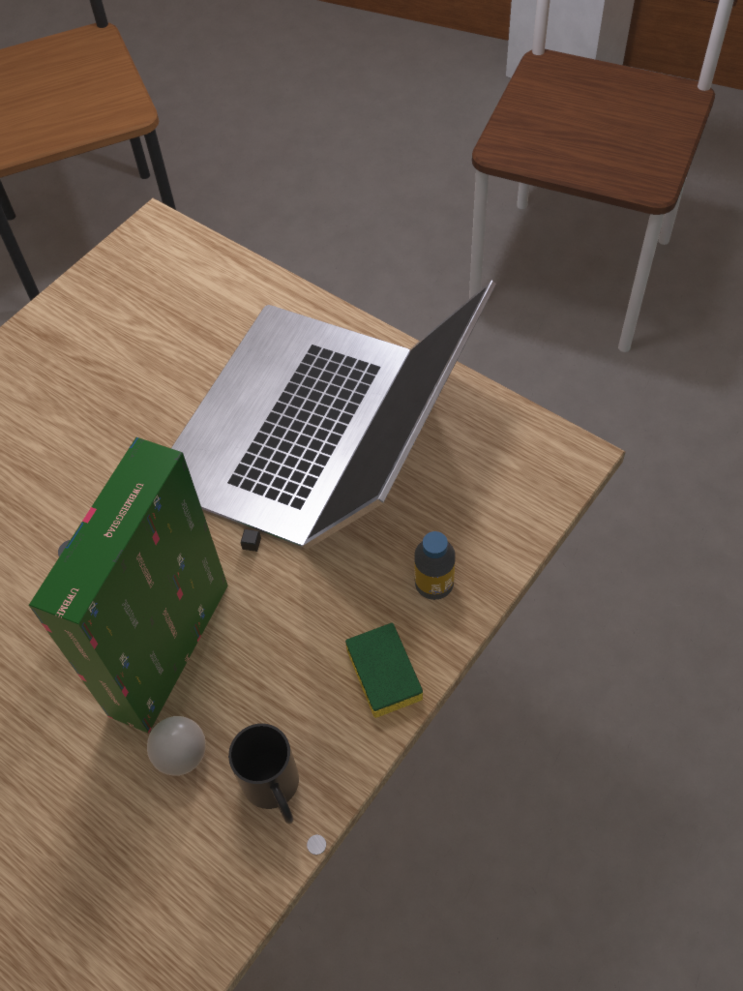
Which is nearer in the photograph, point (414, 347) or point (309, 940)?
point (414, 347)

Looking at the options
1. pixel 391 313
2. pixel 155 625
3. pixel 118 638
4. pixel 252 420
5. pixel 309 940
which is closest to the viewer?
pixel 118 638

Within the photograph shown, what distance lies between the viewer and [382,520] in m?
1.399

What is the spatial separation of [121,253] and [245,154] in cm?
138.7

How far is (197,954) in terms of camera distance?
1.122 metres

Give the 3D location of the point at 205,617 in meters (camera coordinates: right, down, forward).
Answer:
(-0.207, 0.153, 1.314)

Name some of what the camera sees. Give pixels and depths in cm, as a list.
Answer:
- sponge (384, 670): 125.4 cm
- block (251, 540): 136.7 cm

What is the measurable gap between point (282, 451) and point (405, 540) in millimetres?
217

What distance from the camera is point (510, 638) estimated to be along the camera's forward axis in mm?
2134

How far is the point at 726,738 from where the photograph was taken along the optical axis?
2005 mm

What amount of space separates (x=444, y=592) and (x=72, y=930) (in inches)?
22.57

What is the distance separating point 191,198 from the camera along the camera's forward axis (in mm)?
2861

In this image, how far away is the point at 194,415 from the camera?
149.0cm

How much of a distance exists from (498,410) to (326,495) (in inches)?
11.01

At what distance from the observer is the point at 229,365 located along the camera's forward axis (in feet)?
5.040

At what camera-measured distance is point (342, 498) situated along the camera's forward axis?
132.9 cm

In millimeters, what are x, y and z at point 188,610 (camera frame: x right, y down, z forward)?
(-218, 136, 1251)

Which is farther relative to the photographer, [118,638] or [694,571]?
[694,571]
